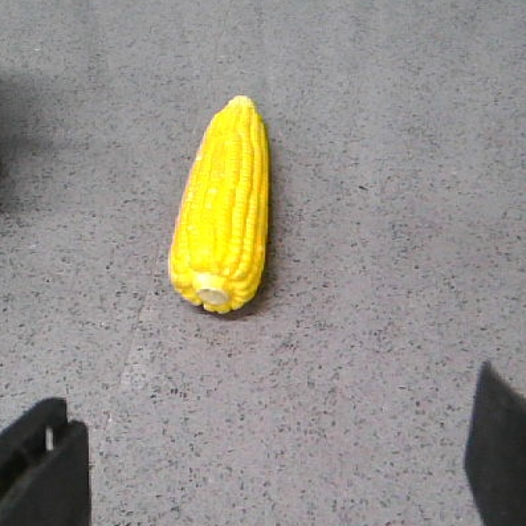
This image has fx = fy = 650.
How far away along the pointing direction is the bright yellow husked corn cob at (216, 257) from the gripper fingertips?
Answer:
218 mm
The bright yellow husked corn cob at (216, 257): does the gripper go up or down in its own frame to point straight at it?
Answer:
down
